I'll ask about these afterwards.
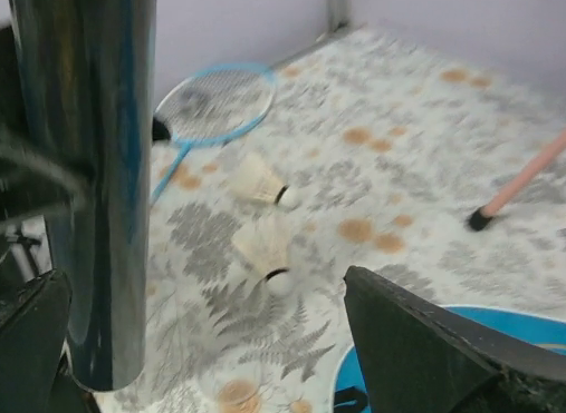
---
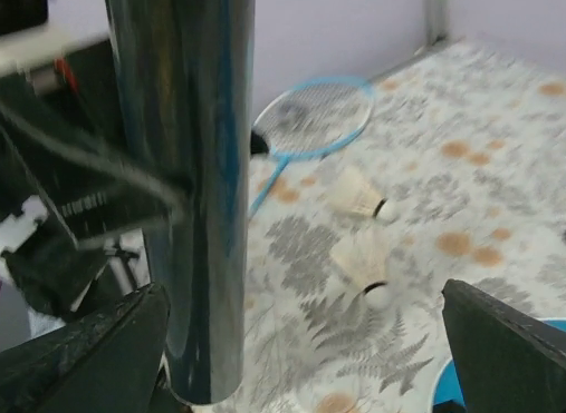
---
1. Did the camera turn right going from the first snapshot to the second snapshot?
no
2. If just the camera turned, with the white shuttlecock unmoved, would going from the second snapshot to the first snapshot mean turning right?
yes
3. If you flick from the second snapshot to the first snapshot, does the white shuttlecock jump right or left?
left
